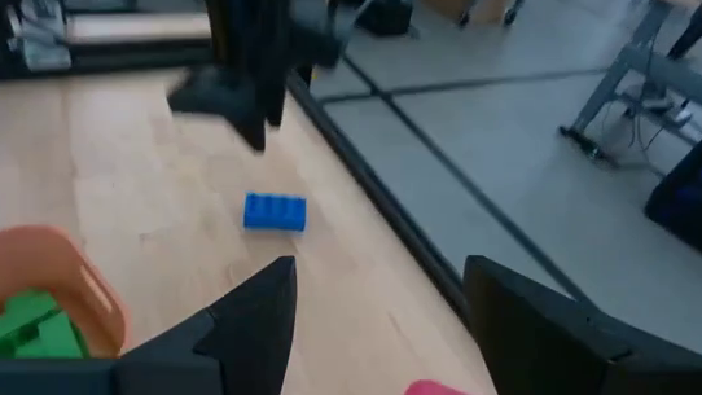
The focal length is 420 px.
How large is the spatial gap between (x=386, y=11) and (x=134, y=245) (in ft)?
9.432

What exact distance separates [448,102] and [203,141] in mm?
2161

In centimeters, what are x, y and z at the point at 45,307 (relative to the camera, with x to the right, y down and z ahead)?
(-22.4, 8.1, 29.6)

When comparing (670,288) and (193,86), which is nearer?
(193,86)

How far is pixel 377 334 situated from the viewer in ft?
1.229

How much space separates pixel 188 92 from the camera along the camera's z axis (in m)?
0.278

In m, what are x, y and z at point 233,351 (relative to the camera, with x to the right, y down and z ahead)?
(-0.017, 0.023, 0.061)

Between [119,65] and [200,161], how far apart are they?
224 millimetres

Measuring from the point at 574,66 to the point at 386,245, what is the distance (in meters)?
3.440

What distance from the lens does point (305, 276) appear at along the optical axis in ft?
1.325

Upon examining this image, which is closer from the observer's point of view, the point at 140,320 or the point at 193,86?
the point at 193,86

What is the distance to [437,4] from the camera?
3.450 meters

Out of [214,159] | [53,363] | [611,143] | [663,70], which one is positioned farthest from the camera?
[611,143]

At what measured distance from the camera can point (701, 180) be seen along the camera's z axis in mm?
1840

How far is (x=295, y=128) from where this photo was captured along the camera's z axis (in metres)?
0.572

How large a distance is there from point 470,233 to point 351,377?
1.460 m

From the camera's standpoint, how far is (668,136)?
8.656 feet

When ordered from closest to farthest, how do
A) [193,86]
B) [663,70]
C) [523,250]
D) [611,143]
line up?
[193,86] < [523,250] < [663,70] < [611,143]

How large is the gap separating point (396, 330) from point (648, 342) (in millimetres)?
335

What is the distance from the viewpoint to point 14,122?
47.3cm

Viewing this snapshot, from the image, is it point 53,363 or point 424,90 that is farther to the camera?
point 424,90

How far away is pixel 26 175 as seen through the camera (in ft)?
1.383

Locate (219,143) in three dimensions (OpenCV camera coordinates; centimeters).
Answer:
(-16.6, -6.8, 52.0)
